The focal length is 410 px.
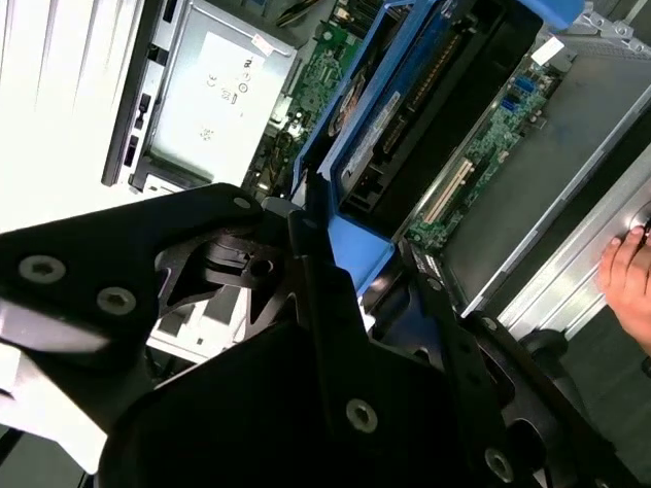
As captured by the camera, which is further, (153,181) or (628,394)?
(628,394)

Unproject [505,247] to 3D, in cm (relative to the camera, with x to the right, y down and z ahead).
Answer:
(16.2, 0.3, 36.8)

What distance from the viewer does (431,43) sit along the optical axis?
0.119 metres

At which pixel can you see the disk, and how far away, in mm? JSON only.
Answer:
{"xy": [403, 120], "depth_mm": 125}

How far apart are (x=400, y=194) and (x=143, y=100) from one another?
0.239 meters

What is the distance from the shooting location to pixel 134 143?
30.8cm

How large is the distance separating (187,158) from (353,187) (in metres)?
0.229

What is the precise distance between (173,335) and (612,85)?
56.8cm

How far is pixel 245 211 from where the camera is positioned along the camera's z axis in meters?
0.104

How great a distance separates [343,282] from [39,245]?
0.059 metres

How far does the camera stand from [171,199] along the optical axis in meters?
0.095

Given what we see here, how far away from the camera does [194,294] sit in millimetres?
101

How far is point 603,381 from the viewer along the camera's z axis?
1758 millimetres

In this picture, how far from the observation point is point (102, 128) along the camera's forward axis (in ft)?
1.540

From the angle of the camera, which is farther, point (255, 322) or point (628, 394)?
point (628, 394)

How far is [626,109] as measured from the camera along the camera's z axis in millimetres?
304

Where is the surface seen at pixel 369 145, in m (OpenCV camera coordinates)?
(0.014, -0.032, 0.133)

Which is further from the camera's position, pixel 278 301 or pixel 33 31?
pixel 33 31
